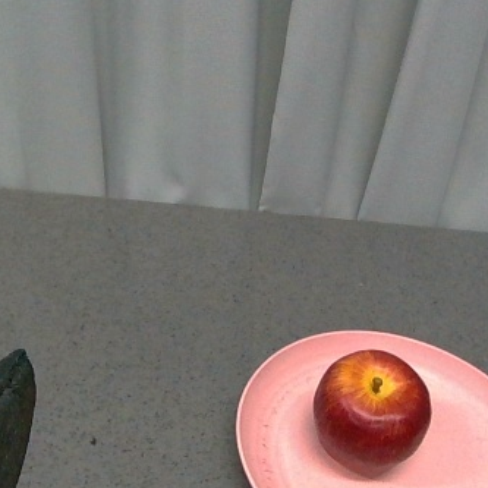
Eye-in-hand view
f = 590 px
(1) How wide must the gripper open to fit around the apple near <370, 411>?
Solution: 7.6 centimeters.
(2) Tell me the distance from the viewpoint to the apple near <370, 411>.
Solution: 38.5 centimeters.
